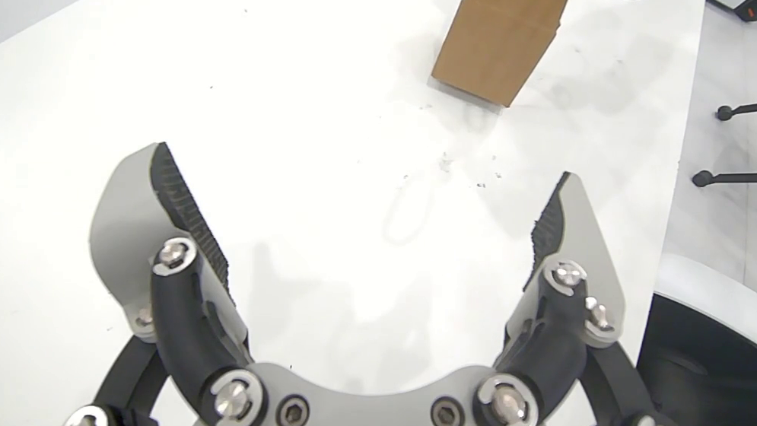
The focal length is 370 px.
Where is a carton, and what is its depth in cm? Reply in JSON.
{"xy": [503, 32], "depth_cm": 29.2}
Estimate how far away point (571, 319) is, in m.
0.077
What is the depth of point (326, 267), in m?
0.257
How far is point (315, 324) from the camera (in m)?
0.236
